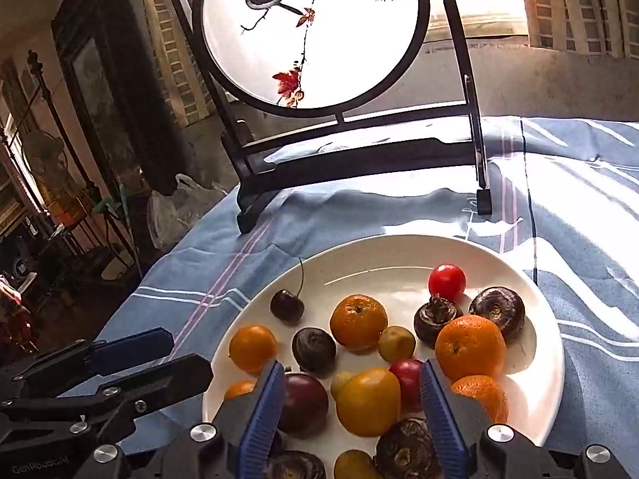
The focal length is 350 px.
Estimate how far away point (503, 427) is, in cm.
7.7
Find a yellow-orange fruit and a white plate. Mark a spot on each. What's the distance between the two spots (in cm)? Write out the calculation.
Yellow-orange fruit: pixel (369, 402), depth ≈ 19.4 cm
White plate: pixel (542, 325), depth ≈ 20.2 cm
Difference across the image ≈ 12.3 cm
Depth difference = 20.2 - 19.4 = 0.8 cm
Distance = √(difference across the image² + depth difference²) = √(12.3² + 0.8²) = 12.3 cm
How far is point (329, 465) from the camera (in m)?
0.201
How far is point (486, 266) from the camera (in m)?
0.260
